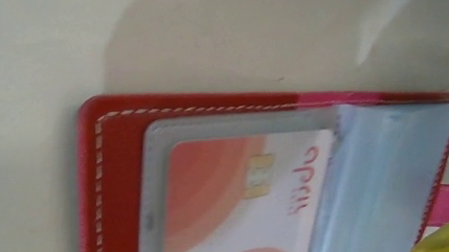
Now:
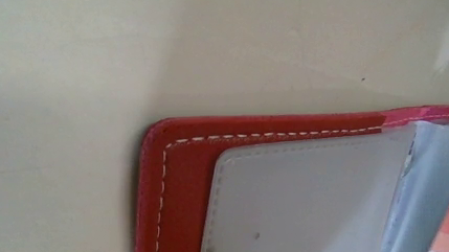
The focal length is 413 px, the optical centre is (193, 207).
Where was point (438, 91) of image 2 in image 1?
[360, 84]
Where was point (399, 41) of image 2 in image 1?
[313, 39]
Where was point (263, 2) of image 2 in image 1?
[174, 7]
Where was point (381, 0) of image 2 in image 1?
[290, 3]
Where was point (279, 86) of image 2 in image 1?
[199, 80]
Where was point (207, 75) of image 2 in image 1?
[128, 71]
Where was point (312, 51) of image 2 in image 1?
[227, 49]
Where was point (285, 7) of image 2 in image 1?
[196, 11]
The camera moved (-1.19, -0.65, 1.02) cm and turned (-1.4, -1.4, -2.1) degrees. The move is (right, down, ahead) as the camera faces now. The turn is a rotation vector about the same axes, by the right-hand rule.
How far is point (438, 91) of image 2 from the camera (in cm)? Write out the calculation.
In image 1: (360, 84)
Lens distortion: small
With the camera's turn undone = (360, 84) rotated by (1.4, 1.4, 2.1) degrees = (378, 78)
Disparity in x = 378 - 438 = -60 px
Pixels from centre = 378 - 193 = 185 px
Depth = (focal length * move right - pixels from centre * move ahead) / disparity = (413 * (-1.19) - 185 * 1.02) / (-60) = (-491.47 - 188.7) / (-60) = -680.17 / (-60) = 11.3 cm
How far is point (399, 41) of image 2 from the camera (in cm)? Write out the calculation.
In image 1: (313, 39)
Lens distortion: small
With the camera's turn undone = (313, 39) rotated by (1.4, 1.4, 2.1) degrees = (332, 31)
Disparity in x = 332 - 399 = -67 px
Pixels from centre = 332 - 193 = 139 px
Depth = (focal length * move right - pixels from centre * move ahead) / disparity = (413 * (-1.19) - 139 * 1.02) / (-67) = (-491.47 - 141.78) / (-67) = -633.25 / (-67) = 9.5 cm
